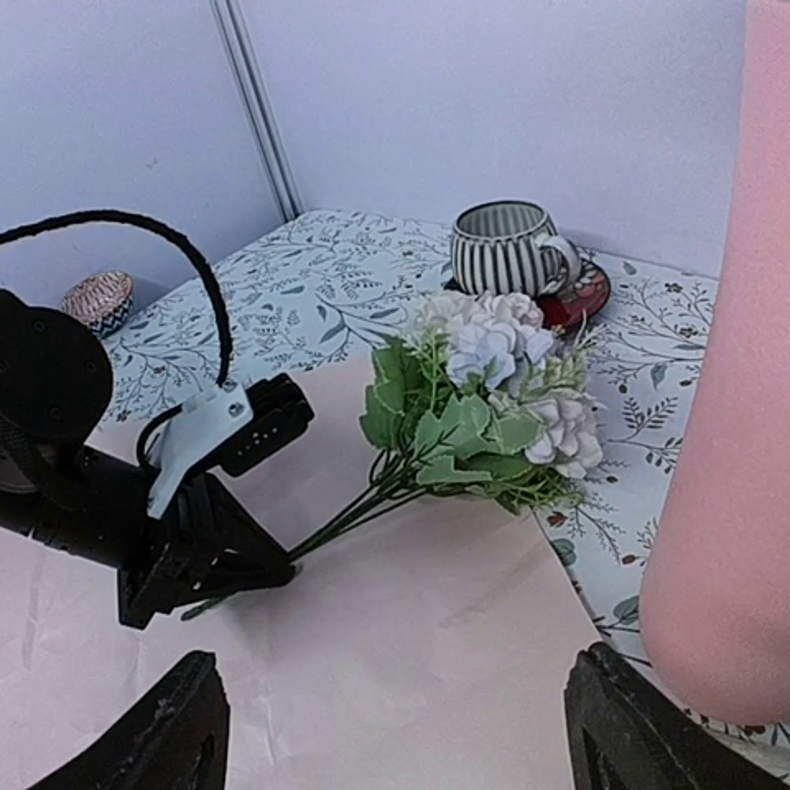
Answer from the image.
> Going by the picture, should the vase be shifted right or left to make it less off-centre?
Left.
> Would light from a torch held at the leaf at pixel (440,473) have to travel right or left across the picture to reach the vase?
Right.
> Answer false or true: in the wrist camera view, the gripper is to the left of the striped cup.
True.
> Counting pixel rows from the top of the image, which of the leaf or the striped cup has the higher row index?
The leaf.
